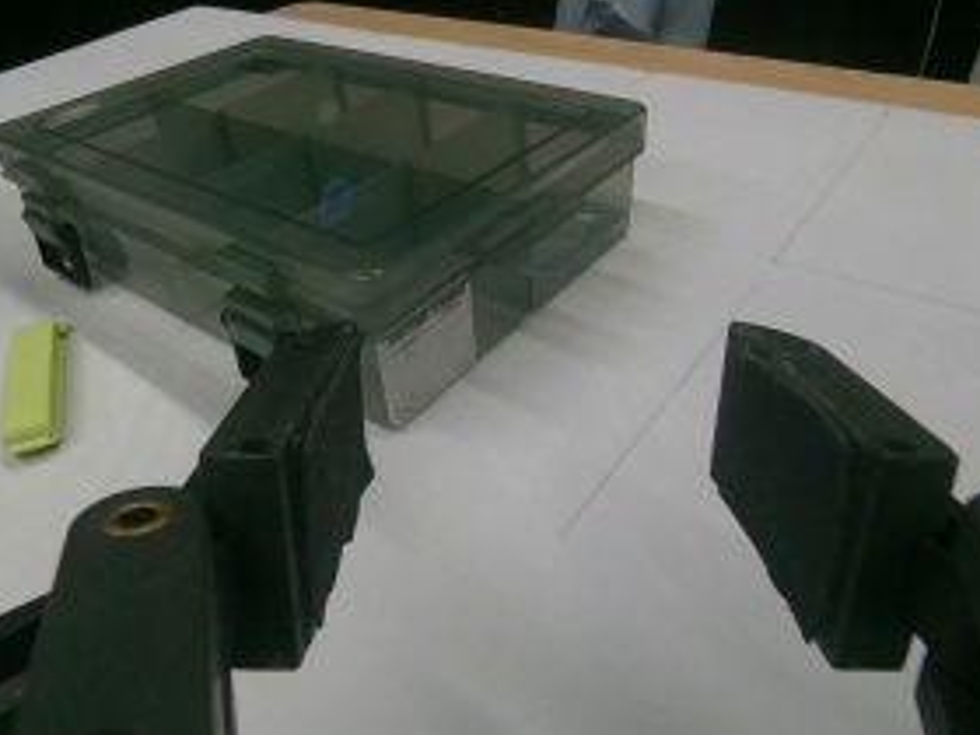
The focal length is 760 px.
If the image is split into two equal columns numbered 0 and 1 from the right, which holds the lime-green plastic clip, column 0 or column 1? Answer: Column 1.
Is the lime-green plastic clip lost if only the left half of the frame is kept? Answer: No.
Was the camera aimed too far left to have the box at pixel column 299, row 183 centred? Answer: No.
